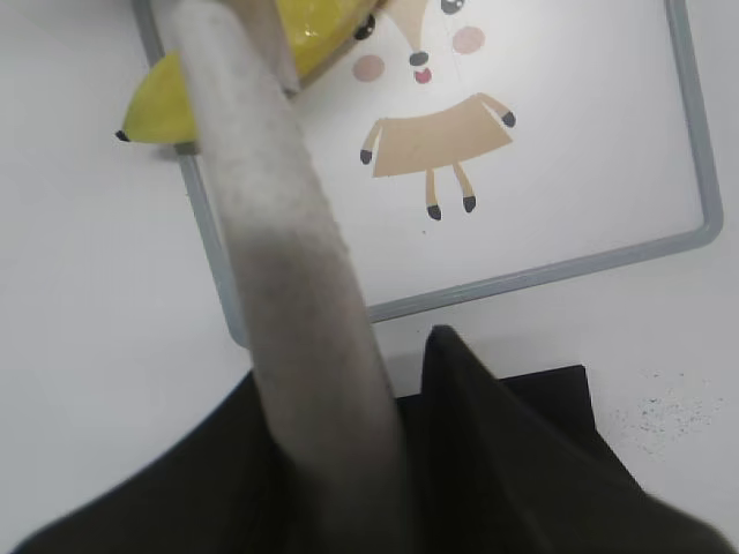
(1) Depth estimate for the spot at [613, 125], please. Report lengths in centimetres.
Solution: That's 23.7 centimetres.
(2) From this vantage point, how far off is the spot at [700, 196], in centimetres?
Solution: It's about 23.9 centimetres away.
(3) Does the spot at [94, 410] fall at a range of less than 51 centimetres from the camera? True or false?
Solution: true
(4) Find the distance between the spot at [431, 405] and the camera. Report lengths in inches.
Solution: It's roughly 4.2 inches from the lens.
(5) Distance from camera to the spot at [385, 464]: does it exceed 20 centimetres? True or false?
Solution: false
